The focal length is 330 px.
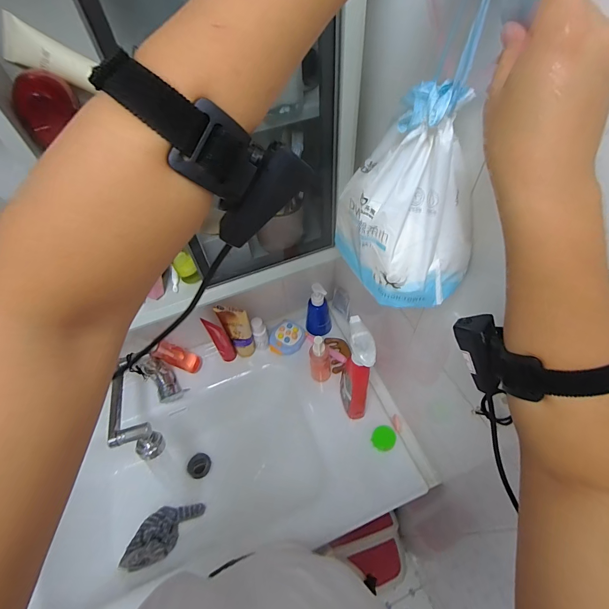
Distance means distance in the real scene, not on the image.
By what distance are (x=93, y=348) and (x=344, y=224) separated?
308mm

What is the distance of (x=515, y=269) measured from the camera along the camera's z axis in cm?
22.9

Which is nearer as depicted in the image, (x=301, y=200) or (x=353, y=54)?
(x=353, y=54)

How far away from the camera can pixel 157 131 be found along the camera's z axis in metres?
0.153

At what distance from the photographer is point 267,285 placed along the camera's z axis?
2.797 ft

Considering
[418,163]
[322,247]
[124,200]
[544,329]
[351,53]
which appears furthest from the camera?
[322,247]

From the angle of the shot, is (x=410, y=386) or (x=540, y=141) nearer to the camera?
(x=540, y=141)

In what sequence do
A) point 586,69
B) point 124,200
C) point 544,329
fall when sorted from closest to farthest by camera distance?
point 124,200, point 586,69, point 544,329

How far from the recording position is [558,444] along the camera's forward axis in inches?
9.60

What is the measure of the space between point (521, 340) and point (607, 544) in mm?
136

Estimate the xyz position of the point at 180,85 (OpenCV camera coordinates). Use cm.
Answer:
(-5.6, -10.0, 15.1)

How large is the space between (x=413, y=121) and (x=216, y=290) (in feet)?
1.329

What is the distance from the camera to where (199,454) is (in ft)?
2.728

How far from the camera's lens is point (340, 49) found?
1.189 feet

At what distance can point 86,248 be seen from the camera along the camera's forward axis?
5.90 inches

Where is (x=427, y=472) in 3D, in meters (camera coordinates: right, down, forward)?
(0.248, 0.340, 0.672)

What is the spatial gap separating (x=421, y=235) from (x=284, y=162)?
188 millimetres

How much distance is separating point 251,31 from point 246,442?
814mm

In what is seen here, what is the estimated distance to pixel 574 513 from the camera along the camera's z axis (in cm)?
23.1

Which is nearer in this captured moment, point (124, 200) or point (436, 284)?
point (124, 200)

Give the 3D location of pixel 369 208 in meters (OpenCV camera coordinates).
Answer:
(0.066, -0.098, 0.337)

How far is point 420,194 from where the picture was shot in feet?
1.050

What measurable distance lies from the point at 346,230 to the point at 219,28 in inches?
10.89
